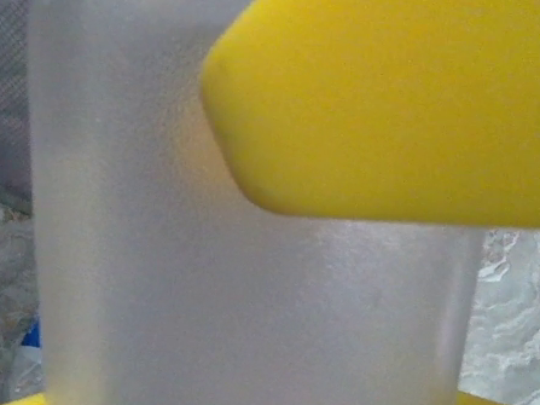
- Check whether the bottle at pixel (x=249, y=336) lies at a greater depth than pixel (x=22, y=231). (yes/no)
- no
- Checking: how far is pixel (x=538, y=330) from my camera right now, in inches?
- 18.4 in, roughly.
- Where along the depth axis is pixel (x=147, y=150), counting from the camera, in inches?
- Maybe 1.8 in.
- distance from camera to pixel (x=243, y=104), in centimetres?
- That's 3.9 cm.
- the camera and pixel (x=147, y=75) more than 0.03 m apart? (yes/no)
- yes
